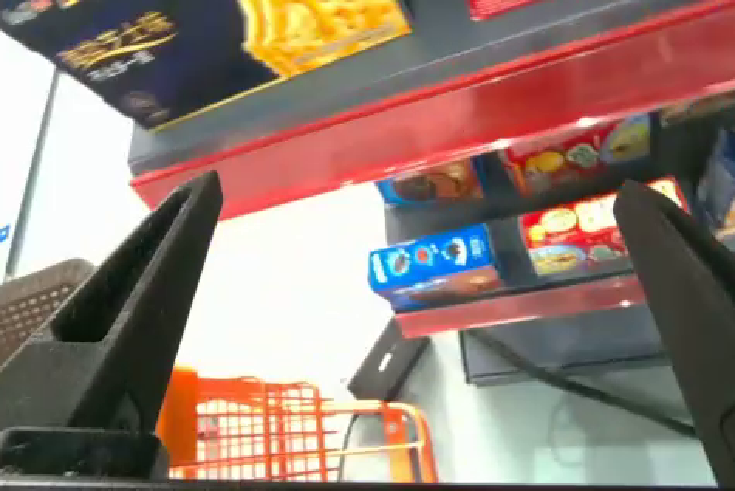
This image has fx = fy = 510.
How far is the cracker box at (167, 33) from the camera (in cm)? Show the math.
True span ≈ 17.2 cm
Endpoints: (6, 33), (406, 33)
Span in pixels = 406 - 6 = 400 px
Distance from the camera = focal length × true span / span in pixels = 510 × 17.2 / 400 = 21.9 cm
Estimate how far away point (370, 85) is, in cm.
23.1
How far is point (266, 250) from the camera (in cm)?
134.0
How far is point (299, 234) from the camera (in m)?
1.320
